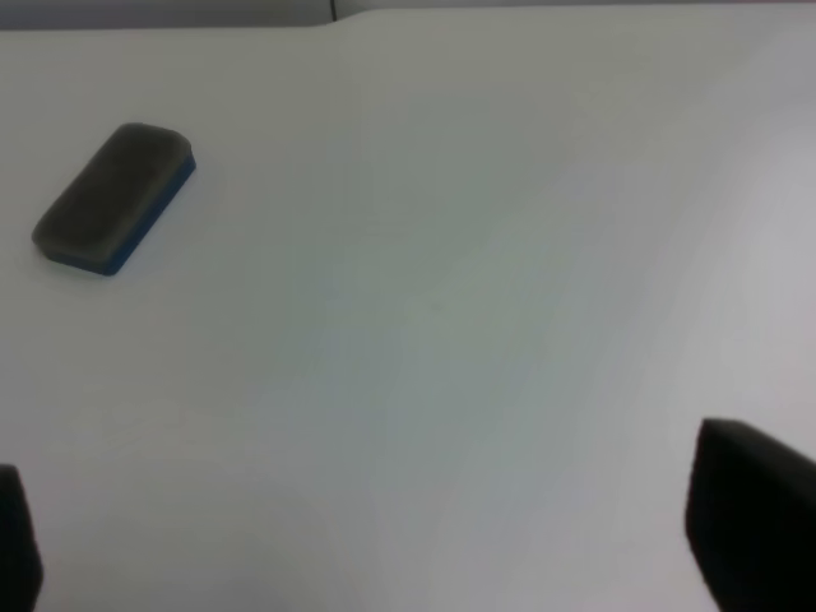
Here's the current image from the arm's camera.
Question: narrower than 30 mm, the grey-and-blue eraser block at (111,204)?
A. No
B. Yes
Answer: A

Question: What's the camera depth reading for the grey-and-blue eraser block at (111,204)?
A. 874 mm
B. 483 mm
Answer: B

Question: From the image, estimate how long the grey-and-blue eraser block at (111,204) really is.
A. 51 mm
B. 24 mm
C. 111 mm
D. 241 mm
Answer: C

